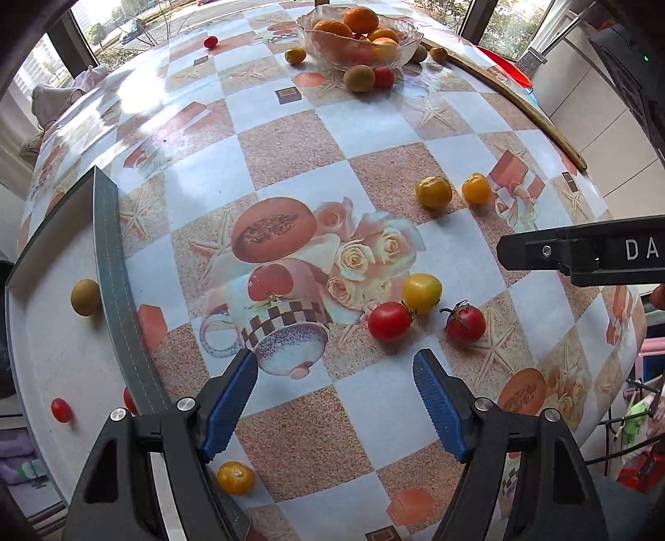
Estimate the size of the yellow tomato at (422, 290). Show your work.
Actual size ≈ 2.3 cm
Endpoints: (422, 273), (422, 315)
Size in pixels = 315 - 273 = 42 px
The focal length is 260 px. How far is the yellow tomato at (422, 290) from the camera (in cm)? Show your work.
Distance = focal length · actual size / size in pixels = 260 · 2.3 / 42 = 14.2 cm
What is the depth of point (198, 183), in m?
0.16
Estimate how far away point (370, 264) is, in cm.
14.9
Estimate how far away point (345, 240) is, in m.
0.15
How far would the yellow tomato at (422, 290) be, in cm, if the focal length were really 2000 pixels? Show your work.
Distance = focal length · actual size / size in pixels = 2000 · 2.3 / 42 = 109.5 cm
